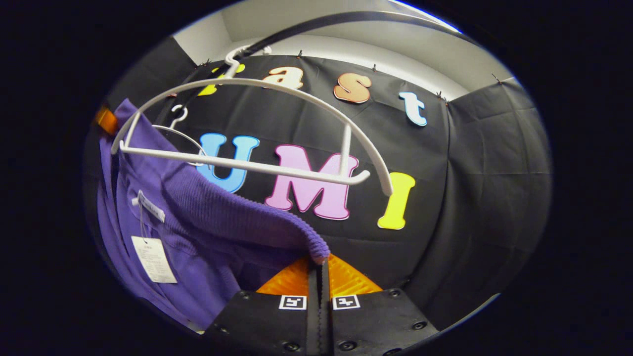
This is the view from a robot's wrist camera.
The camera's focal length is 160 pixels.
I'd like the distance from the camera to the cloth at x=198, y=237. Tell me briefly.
Roughly 136 mm.
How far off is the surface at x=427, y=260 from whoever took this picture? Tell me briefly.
Maybe 662 mm.
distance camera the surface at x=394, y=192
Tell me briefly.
Maybe 682 mm.
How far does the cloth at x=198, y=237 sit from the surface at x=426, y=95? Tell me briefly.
Looks like 1340 mm.
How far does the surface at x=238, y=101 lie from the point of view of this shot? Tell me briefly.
Looks like 628 mm.
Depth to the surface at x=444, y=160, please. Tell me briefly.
I'd estimate 727 mm.
